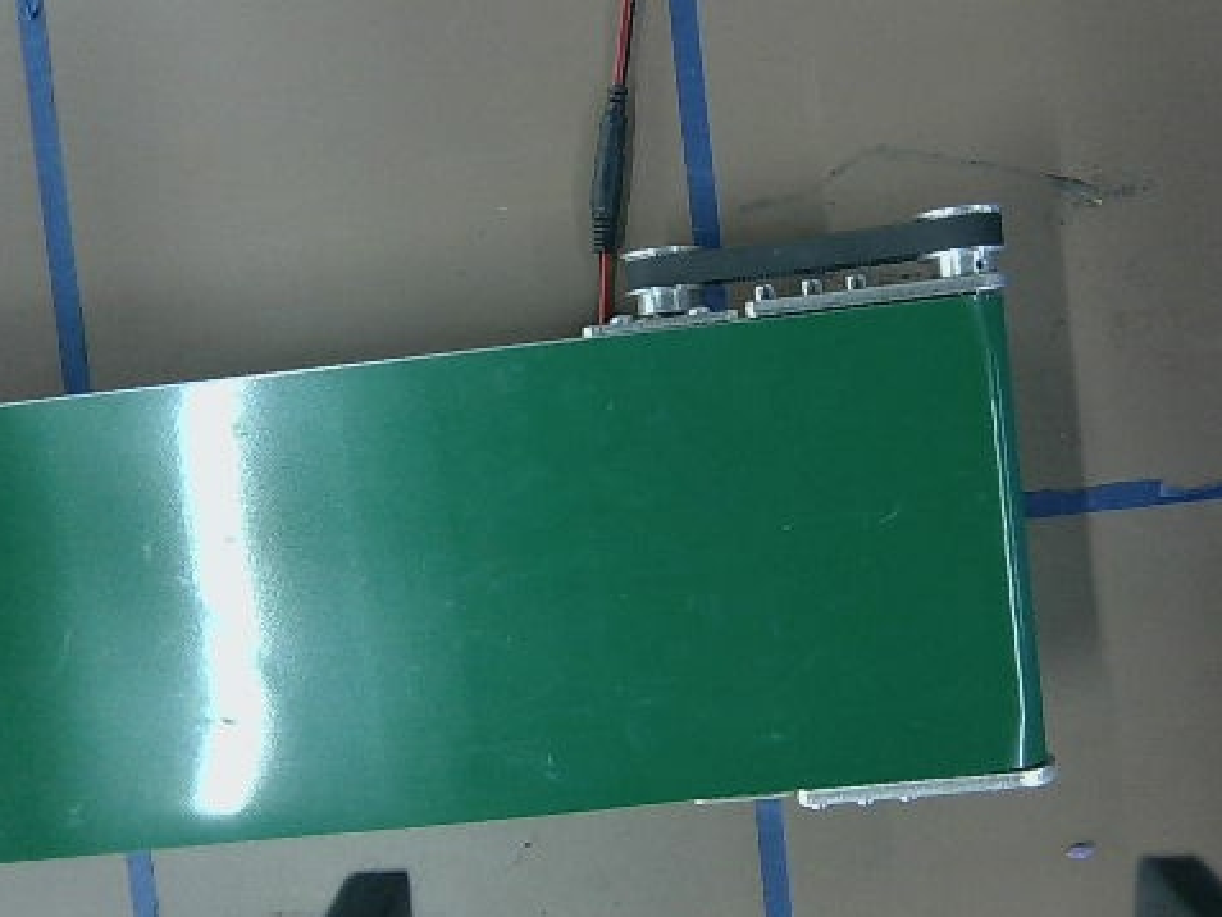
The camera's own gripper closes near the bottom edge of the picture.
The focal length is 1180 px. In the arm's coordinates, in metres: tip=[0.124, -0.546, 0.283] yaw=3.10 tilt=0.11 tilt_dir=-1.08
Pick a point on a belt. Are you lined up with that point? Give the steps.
Belt: at (444, 608)
Spot straight below the gripper: (756, 634)
Offset right in the image ≈ -0.100 m
Offset up in the image ≈ 0.009 m
Image right, in the arm's axes = (cos(yaw), sin(yaw)) = (cos(3.10), sin(3.10)) = (-0.999, 0.042)
Image up, in the arm's axes = (-sin(yaw), cos(yaw)) = (-0.042, -0.999)
Move = offset right × image right + offset up × image up = -0.100 × (-0.999, 0.042) + 0.009 × (-0.042, -0.999) = (0.100, -0.013) m
Target = tip + move = (0.124, -0.546) + (0.100, -0.013) = (0.224, -0.559) m
Distance to move = √(0.100² + (-0.013)²) = 0.101 m
Lined up (within 0.02 m)? 0.101 ≥ 0.02, so no
